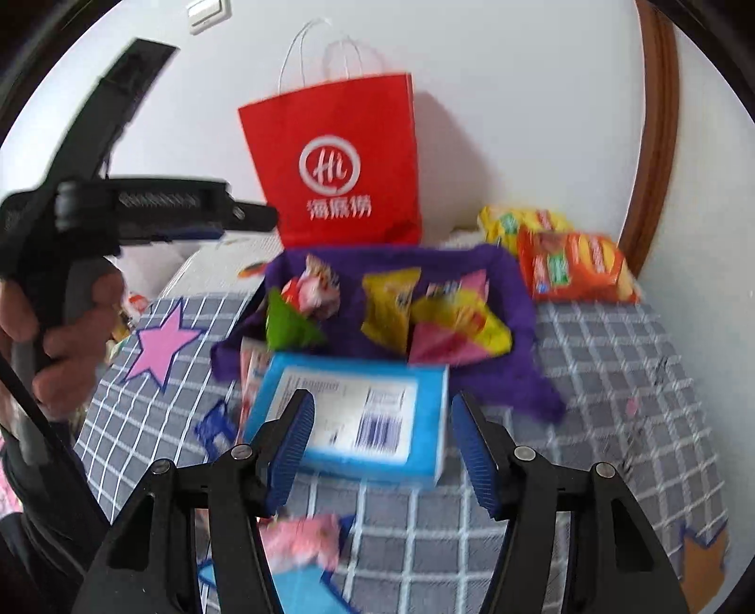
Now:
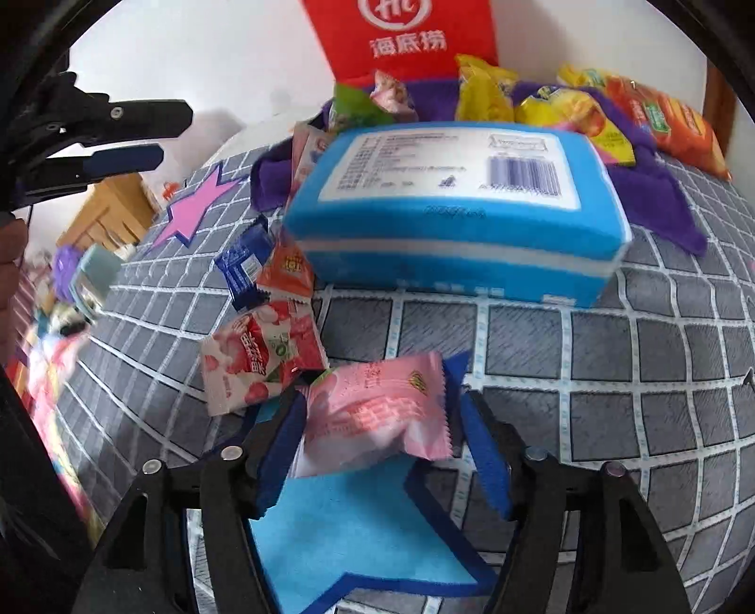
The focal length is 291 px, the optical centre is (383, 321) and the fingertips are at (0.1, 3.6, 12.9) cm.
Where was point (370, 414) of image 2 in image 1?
[299, 547]
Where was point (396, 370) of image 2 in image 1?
[312, 525]
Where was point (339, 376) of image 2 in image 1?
[282, 527]
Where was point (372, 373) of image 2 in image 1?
[299, 526]
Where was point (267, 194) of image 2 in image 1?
[224, 371]
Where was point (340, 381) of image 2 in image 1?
[283, 530]
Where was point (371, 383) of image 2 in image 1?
[299, 532]
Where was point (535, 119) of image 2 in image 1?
[424, 326]
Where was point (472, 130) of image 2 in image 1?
[360, 377]
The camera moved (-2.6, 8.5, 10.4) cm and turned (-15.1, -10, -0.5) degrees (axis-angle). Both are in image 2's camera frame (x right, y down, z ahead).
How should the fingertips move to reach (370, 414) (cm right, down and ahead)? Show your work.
Same point in image 1: (299, 547)
Lens distortion: too large to triangulate
Estimated depth: about 10.5 cm
Right of the camera = (x - centre x) * depth / focal length = (370 - 383) * 10.5 / 291 = -0.5 cm
Down from the camera = (y - centre y) * depth / focal length = (414 - 321) * 10.5 / 291 = 3.4 cm
From the fingertips = (right, down, depth) - fingertips = (-0.5, 3.4, 10.5) - (0.1, 3.6, 12.9) = (-0.6, -0.2, -2.4) cm
Between the fingers? yes
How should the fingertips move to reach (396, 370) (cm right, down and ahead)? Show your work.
Same point in image 1: (312, 525)
Lens distortion: too large to triangulate
Estimated depth: about 11.6 cm
Right of the camera = (x - centre x) * depth / focal length = (396 - 383) * 11.6 / 291 = 0.5 cm
Down from the camera = (y - centre y) * depth / focal length = (370 - 321) * 11.6 / 291 = 2.0 cm
From the fingertips = (right, down, depth) - fingertips = (0.5, 2.0, 11.6) - (0.1, 3.6, 12.9) = (0.4, -1.6, -1.3) cm
Between the fingers? no
